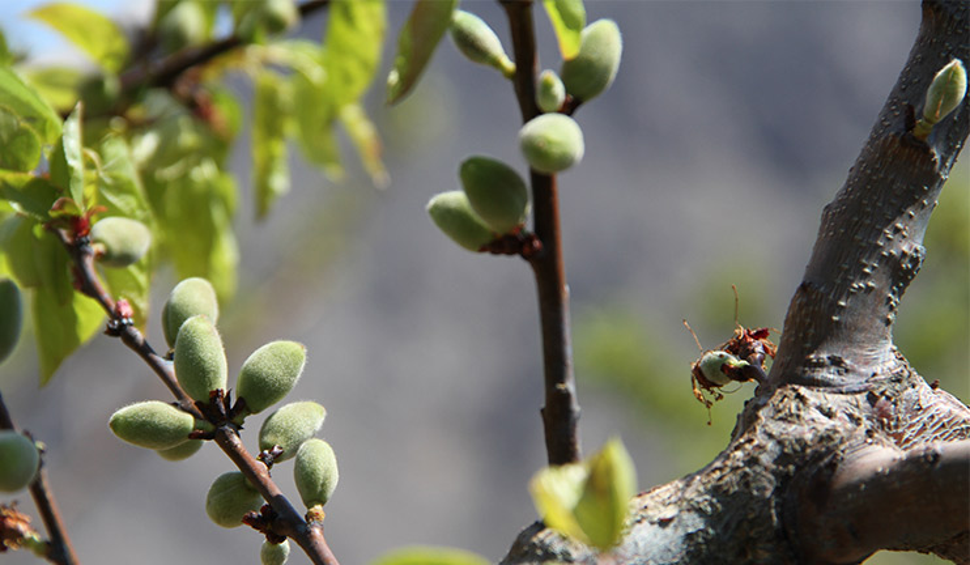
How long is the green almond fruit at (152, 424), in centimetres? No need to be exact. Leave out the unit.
2

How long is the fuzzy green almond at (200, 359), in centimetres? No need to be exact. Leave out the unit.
2

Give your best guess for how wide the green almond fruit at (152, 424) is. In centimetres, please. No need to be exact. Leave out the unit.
1

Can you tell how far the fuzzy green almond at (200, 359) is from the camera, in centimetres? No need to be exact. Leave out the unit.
31

